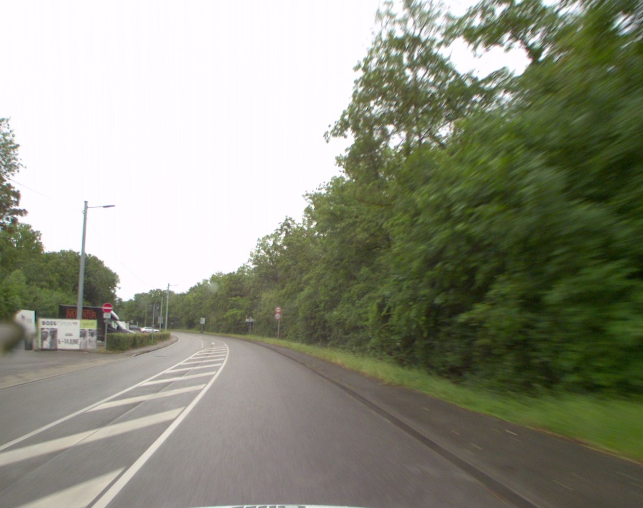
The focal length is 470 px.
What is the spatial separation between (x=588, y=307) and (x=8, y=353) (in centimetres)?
2646

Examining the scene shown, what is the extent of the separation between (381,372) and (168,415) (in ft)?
24.0

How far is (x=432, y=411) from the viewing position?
7.85 m

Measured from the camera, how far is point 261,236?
7618 centimetres

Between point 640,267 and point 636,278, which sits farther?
point 640,267

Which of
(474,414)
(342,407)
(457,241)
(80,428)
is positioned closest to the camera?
(80,428)

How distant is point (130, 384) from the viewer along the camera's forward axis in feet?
40.5

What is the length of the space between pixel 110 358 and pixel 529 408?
826 inches

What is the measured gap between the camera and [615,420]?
607 centimetres

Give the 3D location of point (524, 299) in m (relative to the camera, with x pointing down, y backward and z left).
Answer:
(0.93, -9.67, -3.86)

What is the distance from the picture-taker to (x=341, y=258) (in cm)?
2751

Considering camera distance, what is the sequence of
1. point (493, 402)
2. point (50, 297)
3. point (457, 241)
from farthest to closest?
point (50, 297)
point (457, 241)
point (493, 402)

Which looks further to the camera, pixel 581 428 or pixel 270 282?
pixel 270 282

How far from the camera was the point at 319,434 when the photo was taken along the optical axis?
6493 millimetres

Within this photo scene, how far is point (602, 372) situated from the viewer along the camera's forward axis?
24.4ft

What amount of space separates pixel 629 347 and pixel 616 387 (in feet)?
2.84

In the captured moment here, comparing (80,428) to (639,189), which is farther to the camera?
(639,189)

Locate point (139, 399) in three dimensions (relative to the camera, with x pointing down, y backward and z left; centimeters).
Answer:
(319, -971, 412)

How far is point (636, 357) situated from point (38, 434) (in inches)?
351

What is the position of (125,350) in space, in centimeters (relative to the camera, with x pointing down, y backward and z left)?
(605, -2815, 1270)

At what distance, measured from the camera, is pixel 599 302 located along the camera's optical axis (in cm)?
865

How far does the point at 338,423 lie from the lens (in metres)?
7.33

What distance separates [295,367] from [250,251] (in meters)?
57.2
